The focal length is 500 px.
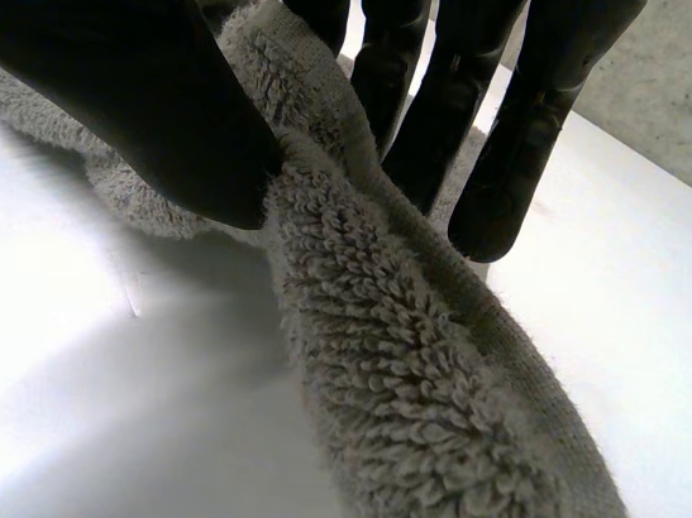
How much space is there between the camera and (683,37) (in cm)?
54.0

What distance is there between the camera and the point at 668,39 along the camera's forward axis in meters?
0.549

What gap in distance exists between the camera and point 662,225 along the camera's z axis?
458 mm

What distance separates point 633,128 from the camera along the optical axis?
59.4 centimetres

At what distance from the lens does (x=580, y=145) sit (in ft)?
1.750

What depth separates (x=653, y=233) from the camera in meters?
0.439
